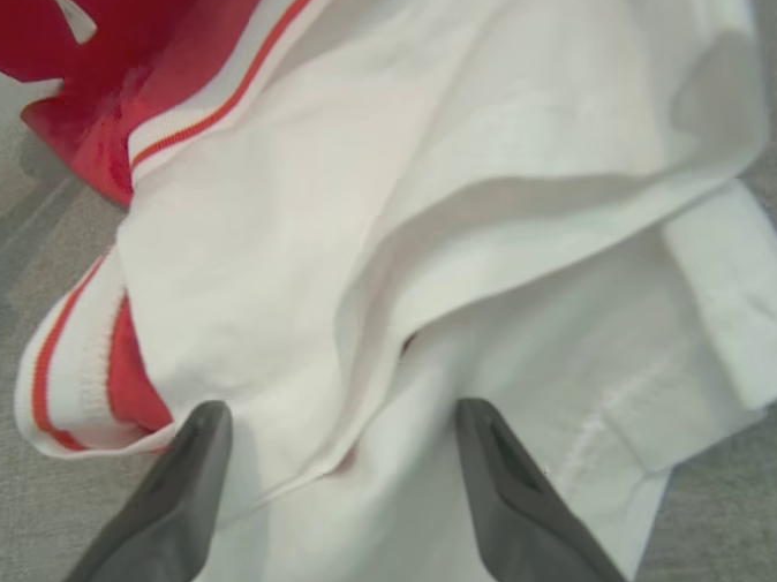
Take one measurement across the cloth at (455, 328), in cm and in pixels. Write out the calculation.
True span ≈ 15.9 cm
Edge pixels: (148, 122), (669, 471)
Span in pixels = sqrt((669 - 148)^2 + (471 - 122)^2) = 627 px
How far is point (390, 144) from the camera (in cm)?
11.2
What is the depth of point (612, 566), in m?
0.070
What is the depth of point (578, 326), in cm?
10.4
